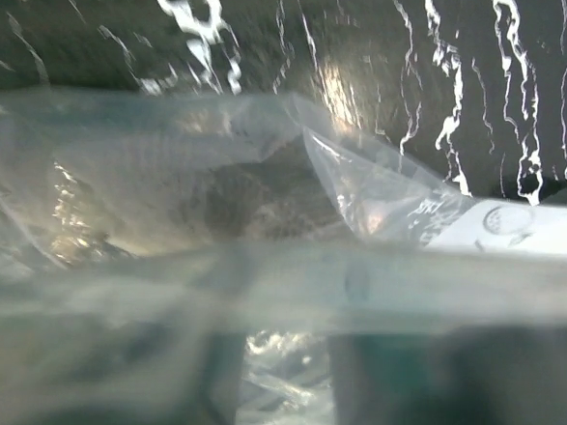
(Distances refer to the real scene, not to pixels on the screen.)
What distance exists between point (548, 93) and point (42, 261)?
12.20 inches

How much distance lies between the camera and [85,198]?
0.540 feet

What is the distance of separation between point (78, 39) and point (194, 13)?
0.049m

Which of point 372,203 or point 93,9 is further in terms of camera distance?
point 372,203

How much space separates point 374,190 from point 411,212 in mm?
31

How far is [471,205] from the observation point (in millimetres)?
240

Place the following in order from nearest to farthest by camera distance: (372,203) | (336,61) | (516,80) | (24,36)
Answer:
(24,36) → (336,61) → (372,203) → (516,80)

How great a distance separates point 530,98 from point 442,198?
0.304 feet

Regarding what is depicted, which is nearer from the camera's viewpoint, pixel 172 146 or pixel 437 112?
pixel 172 146

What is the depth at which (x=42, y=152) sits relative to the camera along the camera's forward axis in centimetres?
15.6

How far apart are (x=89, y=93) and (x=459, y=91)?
0.651 ft

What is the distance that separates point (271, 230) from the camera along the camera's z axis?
19.6 centimetres

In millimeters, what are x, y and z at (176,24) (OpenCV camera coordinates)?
(-47, -82, 165)

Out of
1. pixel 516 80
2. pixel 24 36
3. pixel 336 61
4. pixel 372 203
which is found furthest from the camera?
pixel 516 80

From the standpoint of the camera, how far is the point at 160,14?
0.162 m

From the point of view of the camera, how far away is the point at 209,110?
17.6 centimetres

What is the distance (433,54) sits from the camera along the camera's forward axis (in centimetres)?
21.1

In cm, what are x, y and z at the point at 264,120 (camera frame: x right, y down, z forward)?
(-0.9, -4.5, 18.5)

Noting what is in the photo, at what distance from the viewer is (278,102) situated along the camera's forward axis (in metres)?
0.186

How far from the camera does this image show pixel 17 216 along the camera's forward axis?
6.14 inches

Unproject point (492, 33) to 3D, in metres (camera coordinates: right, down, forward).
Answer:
(0.126, -0.108, 0.222)

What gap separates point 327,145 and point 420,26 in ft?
0.280

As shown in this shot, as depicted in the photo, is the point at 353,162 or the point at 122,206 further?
the point at 353,162
